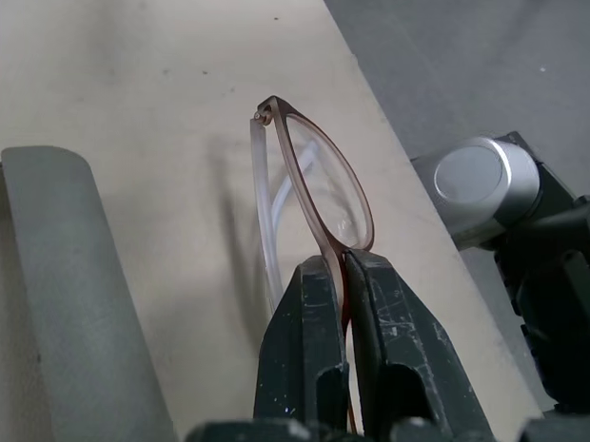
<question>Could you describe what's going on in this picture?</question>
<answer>A dark two-fingered gripper is holding a pair of glasses with a brownish frame and clear arms above a pale table. A grey object with a rounded end lies on the left, and black and silver machinery stands beyond the table's edge on the right. Grey floor is visible in the upper right.</answer>
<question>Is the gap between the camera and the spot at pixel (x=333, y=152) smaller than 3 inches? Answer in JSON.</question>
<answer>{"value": false}</answer>
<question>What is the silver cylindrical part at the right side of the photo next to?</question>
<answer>It is next to the edge of the pale tabletop, attached to a black robotic-looking part.</answer>
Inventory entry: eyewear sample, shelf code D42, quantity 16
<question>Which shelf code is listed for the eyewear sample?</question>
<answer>D42</answer>
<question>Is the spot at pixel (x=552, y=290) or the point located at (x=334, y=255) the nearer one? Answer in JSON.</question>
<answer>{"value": "point located at (x=334, y=255)"}</answer>
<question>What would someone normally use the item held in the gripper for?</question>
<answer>Helping a person see clearly</answer>
